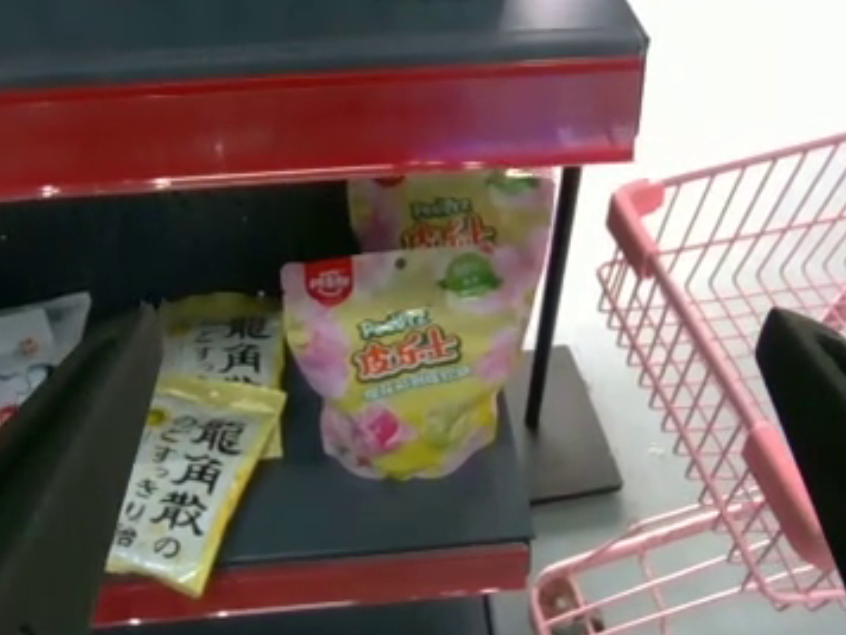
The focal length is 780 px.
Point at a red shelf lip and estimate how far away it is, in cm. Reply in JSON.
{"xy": [91, 141], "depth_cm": 29.4}
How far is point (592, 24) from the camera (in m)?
0.292
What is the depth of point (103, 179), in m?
0.300
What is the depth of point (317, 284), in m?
0.546
